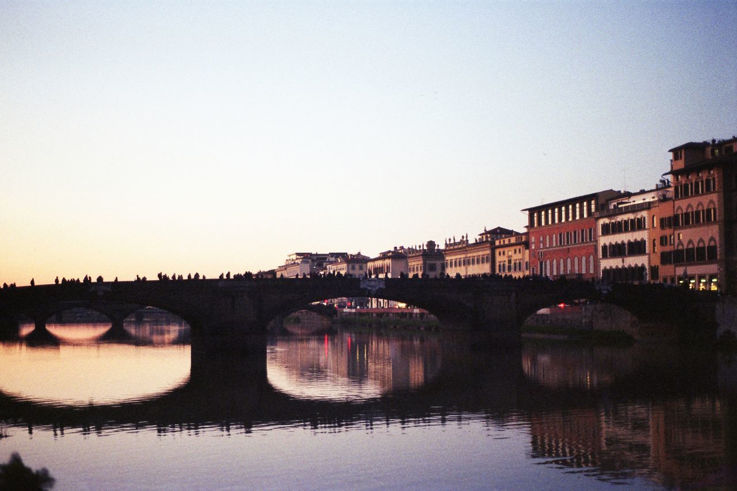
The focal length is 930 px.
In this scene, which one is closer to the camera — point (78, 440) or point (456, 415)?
point (78, 440)

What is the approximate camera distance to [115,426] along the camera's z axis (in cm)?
3869

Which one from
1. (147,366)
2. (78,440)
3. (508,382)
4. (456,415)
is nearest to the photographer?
(78,440)

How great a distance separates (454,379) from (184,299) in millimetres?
23023

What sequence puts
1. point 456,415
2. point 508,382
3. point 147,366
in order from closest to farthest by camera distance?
point 456,415, point 508,382, point 147,366

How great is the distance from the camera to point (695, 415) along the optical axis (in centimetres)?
4093

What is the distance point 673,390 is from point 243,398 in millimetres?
22891

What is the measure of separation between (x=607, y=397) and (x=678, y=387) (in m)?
5.93

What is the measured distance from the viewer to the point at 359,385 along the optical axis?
183ft

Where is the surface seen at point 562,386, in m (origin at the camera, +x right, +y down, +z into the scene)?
(11.12, 8.06, 53.06)

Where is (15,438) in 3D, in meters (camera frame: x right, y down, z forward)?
(-13.64, 7.44, 35.78)

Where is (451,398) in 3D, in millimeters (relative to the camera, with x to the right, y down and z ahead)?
(4331, 7986, 48215)

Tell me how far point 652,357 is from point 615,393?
2346 centimetres

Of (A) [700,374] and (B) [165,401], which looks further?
(A) [700,374]

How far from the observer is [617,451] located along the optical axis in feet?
106

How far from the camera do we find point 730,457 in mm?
31025

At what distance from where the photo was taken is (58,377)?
60.8 metres

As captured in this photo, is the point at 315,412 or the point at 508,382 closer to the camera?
the point at 315,412

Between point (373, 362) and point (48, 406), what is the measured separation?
112ft

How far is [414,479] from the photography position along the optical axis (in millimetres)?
28466

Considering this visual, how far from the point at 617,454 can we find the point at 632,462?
1.40 metres

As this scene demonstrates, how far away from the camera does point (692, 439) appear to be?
1360 inches

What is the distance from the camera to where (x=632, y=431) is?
36.7m
